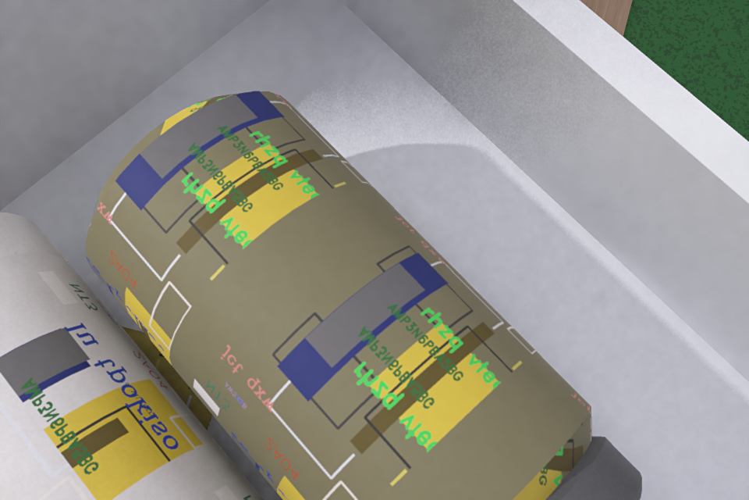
[request] Figure out whether point column 570, row 483 or point column 527, row 324 is nearer the camera.
[reply] point column 570, row 483
[request] How far is point column 618, row 419 from where the picture was taken? (Unit: millimeters)
[reply] about 225 mm
[request] How much distance separates the camera from point column 350, row 56? (Unit: millimeters)
[reply] about 265 mm
[request] Give me the range from the camera to point column 47, row 338. (Unit: millimeters)
[reply] about 180 mm
[request] How far do you reckon point column 570, row 483 is from point column 618, row 419? (Unit: millimeters)
[reply] about 71 mm
